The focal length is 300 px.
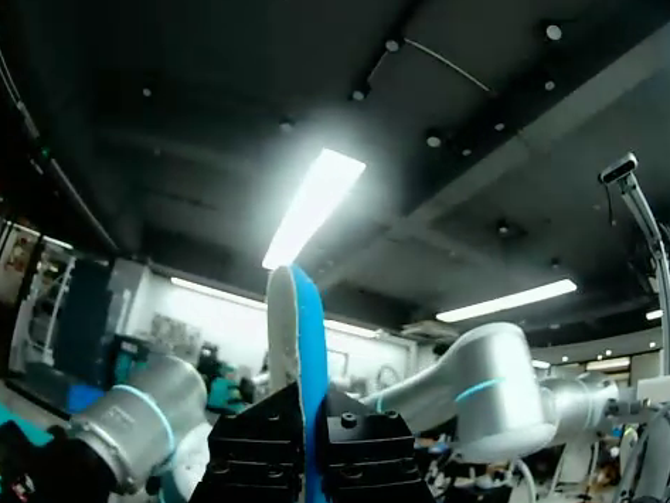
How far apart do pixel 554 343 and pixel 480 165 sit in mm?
5190

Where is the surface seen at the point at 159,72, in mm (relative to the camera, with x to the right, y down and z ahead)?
(-1462, -1613, 1937)

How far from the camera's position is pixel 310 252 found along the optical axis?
4.175m

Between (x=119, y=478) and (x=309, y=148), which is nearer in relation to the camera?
(x=119, y=478)

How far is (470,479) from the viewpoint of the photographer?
5.041 ft

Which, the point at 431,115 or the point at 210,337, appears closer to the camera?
the point at 431,115

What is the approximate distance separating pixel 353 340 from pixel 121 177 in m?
4.545

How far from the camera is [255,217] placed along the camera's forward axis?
3.628 m

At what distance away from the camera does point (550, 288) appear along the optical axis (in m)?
3.026

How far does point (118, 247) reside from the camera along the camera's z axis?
14.332 feet

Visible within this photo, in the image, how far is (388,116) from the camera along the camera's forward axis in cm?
213.2

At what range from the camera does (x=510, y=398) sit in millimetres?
287

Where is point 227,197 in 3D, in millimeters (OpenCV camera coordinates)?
(-1259, -657, 3359)

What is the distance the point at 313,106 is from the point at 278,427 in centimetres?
243.7

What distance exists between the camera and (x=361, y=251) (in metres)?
3.597

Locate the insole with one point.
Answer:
[305, 359]

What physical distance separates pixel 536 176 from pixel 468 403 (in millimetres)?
2564

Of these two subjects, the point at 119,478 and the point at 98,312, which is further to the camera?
the point at 98,312
